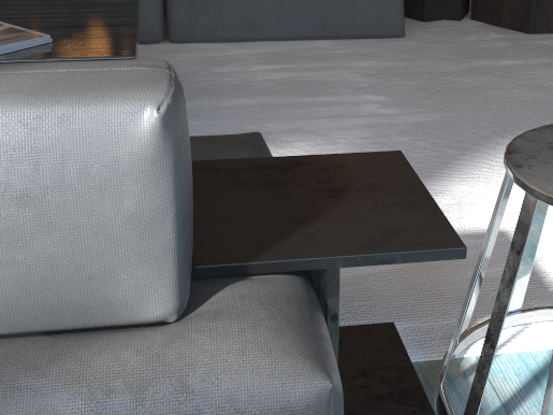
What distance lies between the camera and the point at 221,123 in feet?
10.2

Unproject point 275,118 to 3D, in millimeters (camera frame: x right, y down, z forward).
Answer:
(-3, -295, 3172)

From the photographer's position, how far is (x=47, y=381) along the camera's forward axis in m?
1.17

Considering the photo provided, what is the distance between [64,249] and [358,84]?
2.44 meters

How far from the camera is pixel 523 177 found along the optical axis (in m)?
1.46

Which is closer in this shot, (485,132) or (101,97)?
(101,97)

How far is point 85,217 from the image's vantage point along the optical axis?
119 cm

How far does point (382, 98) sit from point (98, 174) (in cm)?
229

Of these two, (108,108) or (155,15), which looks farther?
(155,15)

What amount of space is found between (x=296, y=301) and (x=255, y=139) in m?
0.67

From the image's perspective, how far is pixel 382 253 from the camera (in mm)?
1424

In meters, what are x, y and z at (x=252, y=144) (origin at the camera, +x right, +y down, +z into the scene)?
(-0.05, -0.13, 1.92)

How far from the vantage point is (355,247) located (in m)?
1.44

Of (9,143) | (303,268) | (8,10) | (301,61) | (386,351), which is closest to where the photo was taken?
(9,143)

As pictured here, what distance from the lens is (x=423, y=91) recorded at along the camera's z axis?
3433mm

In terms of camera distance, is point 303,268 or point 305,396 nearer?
point 305,396

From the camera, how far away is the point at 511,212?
2471 mm

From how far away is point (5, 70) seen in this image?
125 cm

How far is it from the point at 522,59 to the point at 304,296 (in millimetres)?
2727

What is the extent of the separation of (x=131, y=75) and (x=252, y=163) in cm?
55

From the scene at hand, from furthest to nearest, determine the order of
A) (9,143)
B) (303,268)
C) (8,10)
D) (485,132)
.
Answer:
(8,10), (485,132), (303,268), (9,143)

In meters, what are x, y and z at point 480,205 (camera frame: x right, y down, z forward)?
(0.54, 0.00, 2.51)

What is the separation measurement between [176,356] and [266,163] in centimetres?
62
